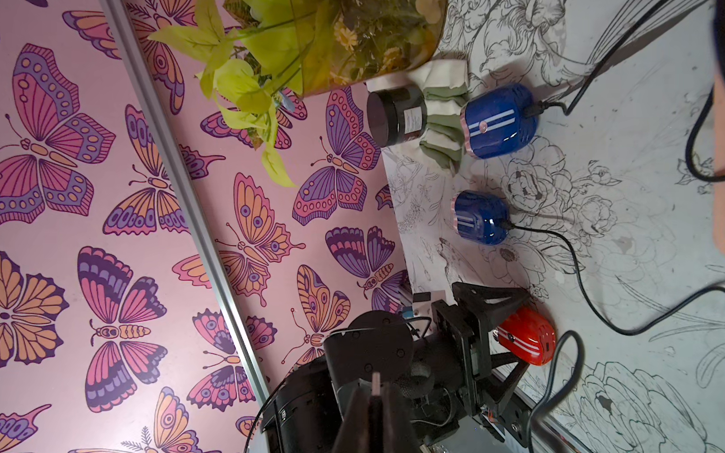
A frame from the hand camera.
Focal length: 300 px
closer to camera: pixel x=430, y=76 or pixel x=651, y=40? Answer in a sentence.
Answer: It's pixel x=651, y=40.
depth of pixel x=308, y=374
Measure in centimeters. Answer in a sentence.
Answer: The depth is 28.8 centimeters.
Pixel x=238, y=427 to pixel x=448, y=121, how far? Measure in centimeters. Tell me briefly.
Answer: About 78.9 centimeters apart.
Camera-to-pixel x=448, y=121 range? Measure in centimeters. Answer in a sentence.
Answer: That's 35.9 centimeters.
